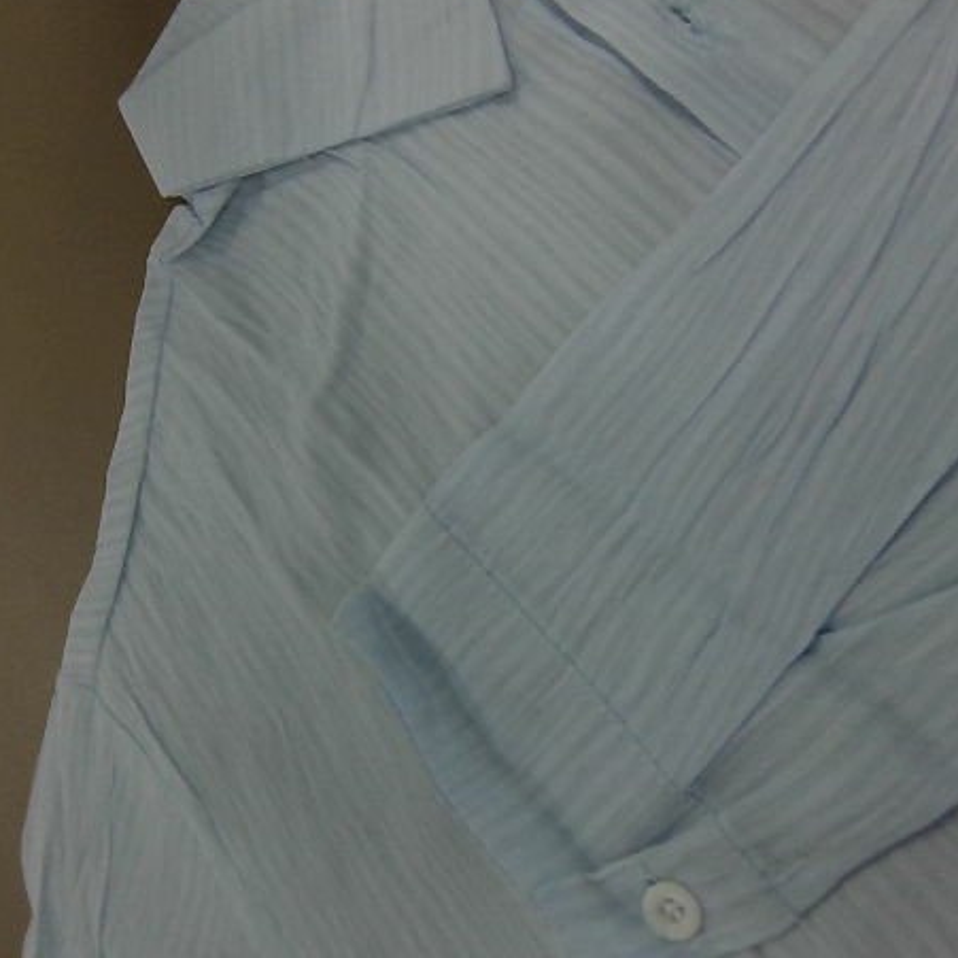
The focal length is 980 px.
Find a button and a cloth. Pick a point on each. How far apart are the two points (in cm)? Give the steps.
Button: at (672, 910), depth ≈ 20.8 cm
Cloth: at (742, 315), depth ≈ 20.8 cm
Difference in the image plane ≈ 12.7 cm
Depth difference = 20.8 - 20.8 = 0.0 cm
Total distance = √(difference in the image plane² + depth difference²) = √(12.7² + 0.0²) = 12.7 cm
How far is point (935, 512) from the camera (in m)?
0.186
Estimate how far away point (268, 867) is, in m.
0.271
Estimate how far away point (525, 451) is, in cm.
23.4
